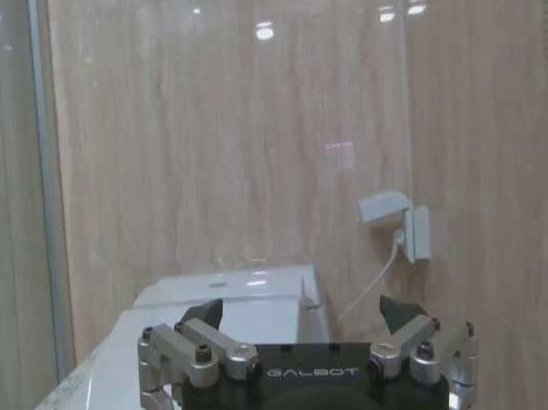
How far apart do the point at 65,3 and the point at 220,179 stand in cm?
64.8

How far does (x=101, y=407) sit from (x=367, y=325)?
633 millimetres

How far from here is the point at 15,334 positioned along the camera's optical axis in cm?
95.7

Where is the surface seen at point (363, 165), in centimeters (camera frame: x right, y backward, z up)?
(24.9, -90.5, 8.3)

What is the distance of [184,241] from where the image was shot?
99.4 centimetres

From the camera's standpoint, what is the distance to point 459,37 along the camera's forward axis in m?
0.55

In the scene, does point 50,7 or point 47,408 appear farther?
point 50,7

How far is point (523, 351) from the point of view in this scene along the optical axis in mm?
396

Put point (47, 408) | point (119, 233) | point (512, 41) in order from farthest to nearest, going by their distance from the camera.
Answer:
point (119, 233)
point (47, 408)
point (512, 41)

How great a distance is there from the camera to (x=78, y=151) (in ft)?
3.45

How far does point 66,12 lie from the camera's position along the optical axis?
1055mm

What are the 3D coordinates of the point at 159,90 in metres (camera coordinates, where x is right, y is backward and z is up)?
(-0.345, -1.013, 0.261)

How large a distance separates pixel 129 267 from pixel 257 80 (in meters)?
0.57

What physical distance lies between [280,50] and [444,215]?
22.27 inches

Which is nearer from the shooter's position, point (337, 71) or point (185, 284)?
point (185, 284)

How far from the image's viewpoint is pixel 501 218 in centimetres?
43.6

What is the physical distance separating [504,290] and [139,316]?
25.27 inches

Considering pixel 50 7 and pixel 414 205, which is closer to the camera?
pixel 414 205

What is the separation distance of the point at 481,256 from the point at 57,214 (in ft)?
3.74

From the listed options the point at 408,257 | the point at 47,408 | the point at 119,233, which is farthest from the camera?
the point at 119,233

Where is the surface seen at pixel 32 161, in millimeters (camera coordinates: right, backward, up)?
(-722, -1012, 98)

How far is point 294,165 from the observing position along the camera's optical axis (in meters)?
0.94

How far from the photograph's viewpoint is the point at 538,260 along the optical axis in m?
0.36
